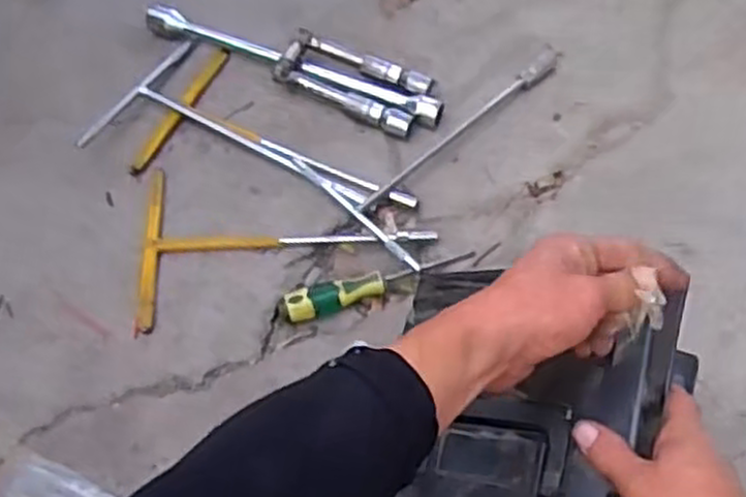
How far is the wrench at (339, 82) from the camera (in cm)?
85.1
